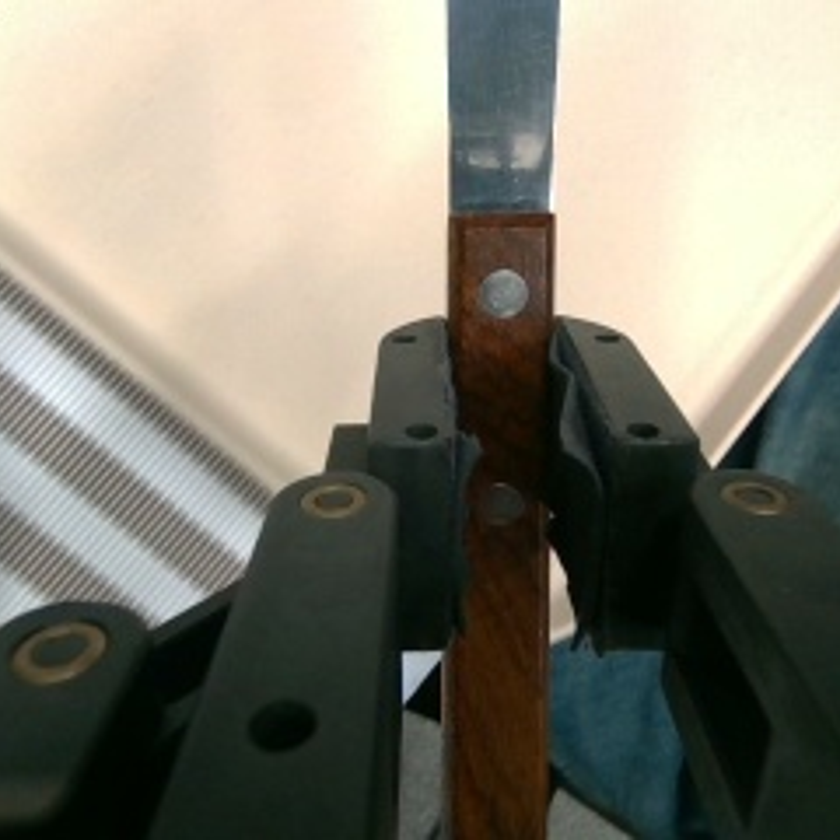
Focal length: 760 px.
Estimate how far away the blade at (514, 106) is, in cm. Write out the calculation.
True span ≈ 1.3 cm
Opposite edges: (449, 106), (551, 106)
Span in the image = 551 - 449 = 102 px
Distance from the camera = focal length * true span / span in the image = 760 * 1.3 / 102 = 9.7 cm
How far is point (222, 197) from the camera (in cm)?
17.8
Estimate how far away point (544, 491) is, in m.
0.104
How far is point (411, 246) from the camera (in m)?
0.188
